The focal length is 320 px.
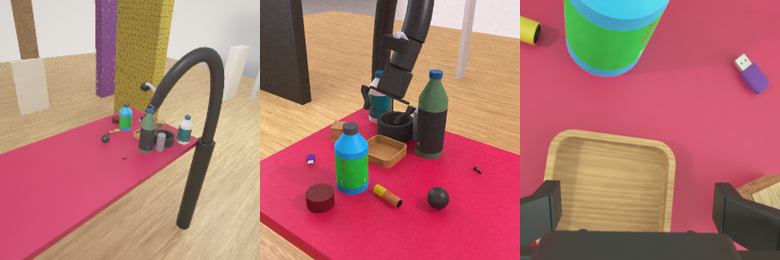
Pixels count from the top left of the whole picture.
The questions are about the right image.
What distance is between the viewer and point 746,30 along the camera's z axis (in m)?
0.312

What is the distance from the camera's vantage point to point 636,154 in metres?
0.265

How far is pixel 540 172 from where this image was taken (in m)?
0.248

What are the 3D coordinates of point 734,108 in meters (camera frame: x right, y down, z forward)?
(0.076, -0.019, 0.296)

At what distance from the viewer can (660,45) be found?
0.289m

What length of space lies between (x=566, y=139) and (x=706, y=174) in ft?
0.401

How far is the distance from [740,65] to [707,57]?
3.1cm

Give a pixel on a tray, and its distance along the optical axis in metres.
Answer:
(612, 182), 0.256 metres

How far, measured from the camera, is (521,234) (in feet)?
0.429

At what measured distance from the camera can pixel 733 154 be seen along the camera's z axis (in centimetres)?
28.8

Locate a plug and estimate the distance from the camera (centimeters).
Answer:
(751, 75), 29.5 centimeters

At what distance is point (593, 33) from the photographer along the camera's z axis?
0.200 meters

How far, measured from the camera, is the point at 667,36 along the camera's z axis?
11.51 inches

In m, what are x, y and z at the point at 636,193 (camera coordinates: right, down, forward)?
(-0.011, 0.052, 0.259)
